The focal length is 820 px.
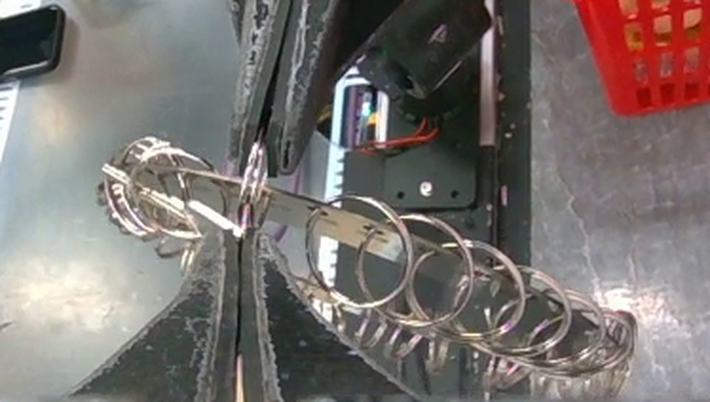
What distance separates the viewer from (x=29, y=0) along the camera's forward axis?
828 millimetres

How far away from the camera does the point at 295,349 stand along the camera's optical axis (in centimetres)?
9.2

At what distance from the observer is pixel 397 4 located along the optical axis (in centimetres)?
19.5

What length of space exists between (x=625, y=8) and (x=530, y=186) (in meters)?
0.186

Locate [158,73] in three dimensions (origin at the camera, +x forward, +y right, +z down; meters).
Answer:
(0.745, -0.185, -0.120)

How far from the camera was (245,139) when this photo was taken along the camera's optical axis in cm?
14.3

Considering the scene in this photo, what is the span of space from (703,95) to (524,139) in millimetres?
122

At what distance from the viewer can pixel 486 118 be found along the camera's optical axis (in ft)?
2.101

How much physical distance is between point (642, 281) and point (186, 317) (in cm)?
51.4

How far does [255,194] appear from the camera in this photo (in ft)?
0.481

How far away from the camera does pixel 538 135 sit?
624 millimetres

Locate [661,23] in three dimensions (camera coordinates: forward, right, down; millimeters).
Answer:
(478, 170, -101)

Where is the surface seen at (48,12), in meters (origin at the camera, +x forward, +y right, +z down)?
(0.793, -0.313, -0.193)

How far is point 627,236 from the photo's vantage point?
1.912 feet

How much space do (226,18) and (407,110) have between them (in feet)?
0.707

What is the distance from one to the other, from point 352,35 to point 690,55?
40.0 cm

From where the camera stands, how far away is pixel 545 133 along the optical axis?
2.044 ft
